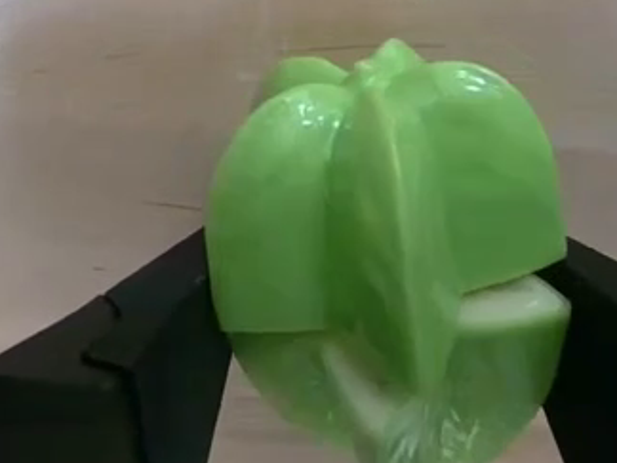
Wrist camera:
distance left right from fingers to the light green fruit at (381,252)? (in centimetres) -> left: 0.3
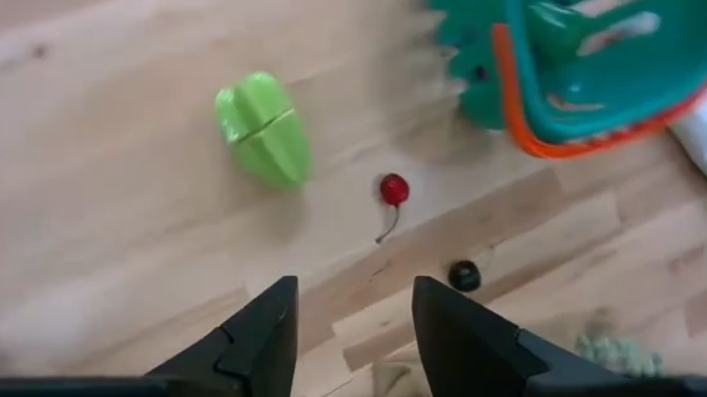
distance left right from fingers to the dark ball at (462,274)? (in centimetres) -> right: 9.7
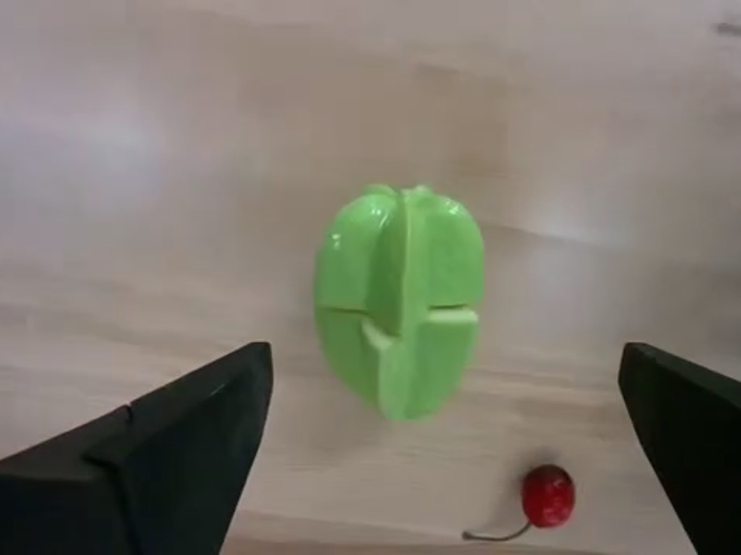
distance left right from fingers to the light green fruit at (397,298)? (in centimetres) -> left: 1.4
